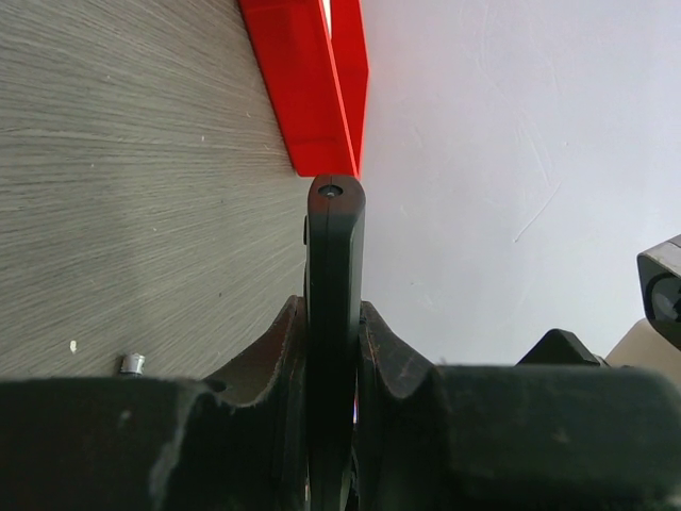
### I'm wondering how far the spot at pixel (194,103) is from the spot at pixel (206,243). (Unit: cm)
9.7 cm

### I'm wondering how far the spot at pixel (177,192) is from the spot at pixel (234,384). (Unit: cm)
22.0 cm

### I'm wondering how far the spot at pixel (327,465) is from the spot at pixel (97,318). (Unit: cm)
14.2 cm

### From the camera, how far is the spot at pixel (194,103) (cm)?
28.9 cm

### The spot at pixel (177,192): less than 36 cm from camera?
yes

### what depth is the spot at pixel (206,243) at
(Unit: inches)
11.8 in

